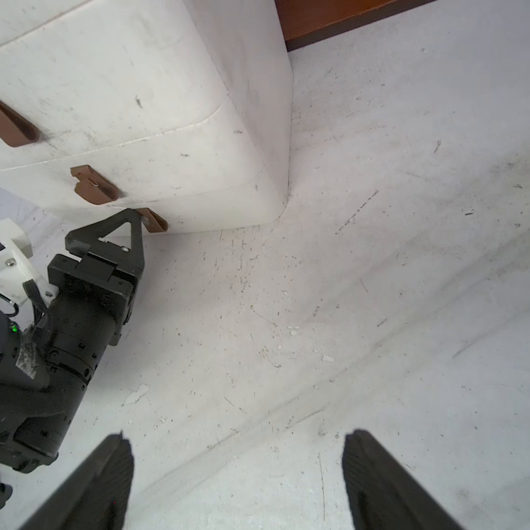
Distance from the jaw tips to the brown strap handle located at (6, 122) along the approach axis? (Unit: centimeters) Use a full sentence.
Only counting the approach direction, the brown strap handle located at (6, 122) is forward of the fingertip plane by 13.7 centimeters.

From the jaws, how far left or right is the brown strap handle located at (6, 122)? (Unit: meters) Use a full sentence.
The lateral shift required before the jaws line up with the brown strap handle located at (6, 122) is 0.136 meters left.

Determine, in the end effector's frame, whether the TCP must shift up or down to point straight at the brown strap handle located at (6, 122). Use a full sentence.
In gripper coordinates, the vertical direction toward the brown strap handle located at (6, 122) is up.

